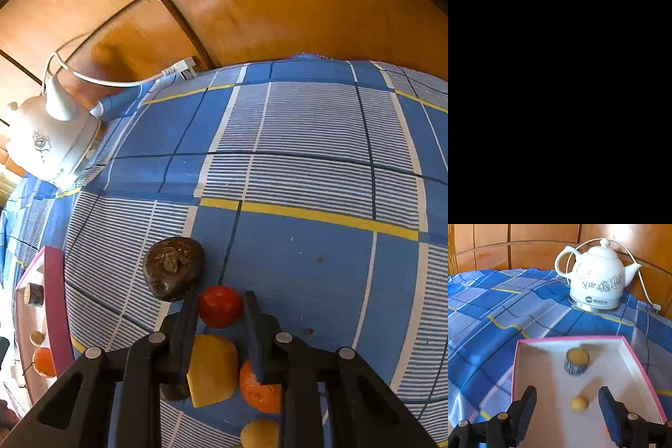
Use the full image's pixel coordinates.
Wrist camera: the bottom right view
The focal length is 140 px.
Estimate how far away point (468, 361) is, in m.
0.207
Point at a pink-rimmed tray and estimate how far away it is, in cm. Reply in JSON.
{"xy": [598, 436], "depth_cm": 15.1}
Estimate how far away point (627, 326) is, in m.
0.305
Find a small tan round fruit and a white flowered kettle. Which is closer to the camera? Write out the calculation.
Small tan round fruit: pixel (579, 403), depth ≈ 16.0 cm
White flowered kettle: pixel (597, 277), depth ≈ 29.0 cm
Compare the depths: 16.0 < 29.0
Closer to the camera: small tan round fruit
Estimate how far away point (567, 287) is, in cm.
43.5
